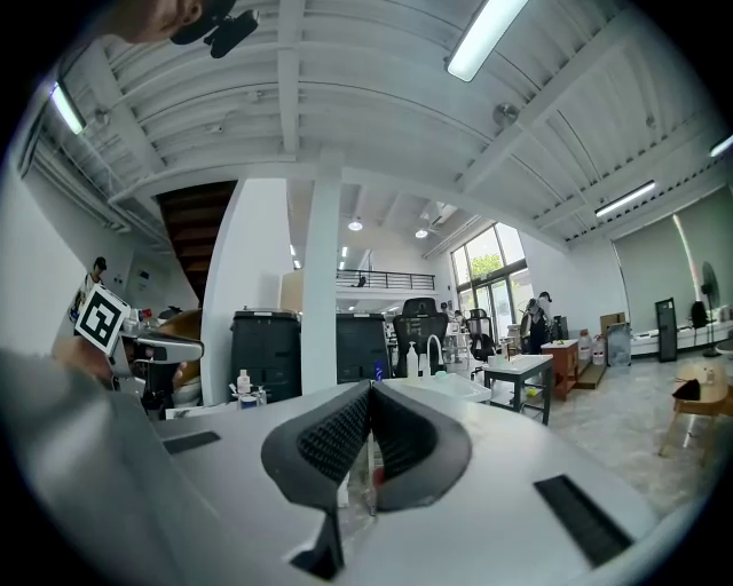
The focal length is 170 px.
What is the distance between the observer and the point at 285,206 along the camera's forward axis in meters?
3.049

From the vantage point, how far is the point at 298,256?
6.889 meters

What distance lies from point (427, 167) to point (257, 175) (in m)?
1.850

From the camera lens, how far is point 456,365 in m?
3.912

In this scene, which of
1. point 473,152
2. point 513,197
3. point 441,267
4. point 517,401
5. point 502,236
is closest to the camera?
point 517,401

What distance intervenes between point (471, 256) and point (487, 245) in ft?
2.918

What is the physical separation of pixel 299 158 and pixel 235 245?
40.67 inches

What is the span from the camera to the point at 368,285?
7287 millimetres

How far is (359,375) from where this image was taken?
134.5 centimetres

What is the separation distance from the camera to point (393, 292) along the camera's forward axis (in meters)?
7.312

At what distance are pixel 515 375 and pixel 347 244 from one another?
7204 mm

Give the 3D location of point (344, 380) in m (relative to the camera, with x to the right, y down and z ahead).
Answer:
(-0.207, 0.684, 1.306)

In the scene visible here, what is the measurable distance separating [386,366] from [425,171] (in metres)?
2.158

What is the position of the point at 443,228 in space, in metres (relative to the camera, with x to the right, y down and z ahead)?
(3.170, -2.897, 6.824)

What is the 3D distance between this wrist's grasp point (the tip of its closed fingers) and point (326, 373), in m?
1.021

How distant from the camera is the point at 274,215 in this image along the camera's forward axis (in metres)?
2.435

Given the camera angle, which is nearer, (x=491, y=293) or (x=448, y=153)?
(x=448, y=153)

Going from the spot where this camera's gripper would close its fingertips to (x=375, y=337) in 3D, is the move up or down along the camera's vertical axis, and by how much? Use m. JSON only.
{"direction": "down", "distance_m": 0.304}

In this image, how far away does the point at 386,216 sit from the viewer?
23.563ft

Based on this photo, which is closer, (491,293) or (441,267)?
(491,293)

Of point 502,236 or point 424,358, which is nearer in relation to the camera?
point 424,358

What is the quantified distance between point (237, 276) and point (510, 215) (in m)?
3.584

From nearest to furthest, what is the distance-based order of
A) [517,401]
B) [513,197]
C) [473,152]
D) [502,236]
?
1. [517,401]
2. [473,152]
3. [513,197]
4. [502,236]

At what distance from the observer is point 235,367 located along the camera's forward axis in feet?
3.544

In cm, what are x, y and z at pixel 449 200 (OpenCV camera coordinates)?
(98.2, -117.2, 187.0)

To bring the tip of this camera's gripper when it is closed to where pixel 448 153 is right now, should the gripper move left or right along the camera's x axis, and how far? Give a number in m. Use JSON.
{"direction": "right", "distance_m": 0.850}

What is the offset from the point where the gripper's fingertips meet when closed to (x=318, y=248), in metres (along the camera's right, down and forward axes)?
(-0.345, -0.377, 1.042)
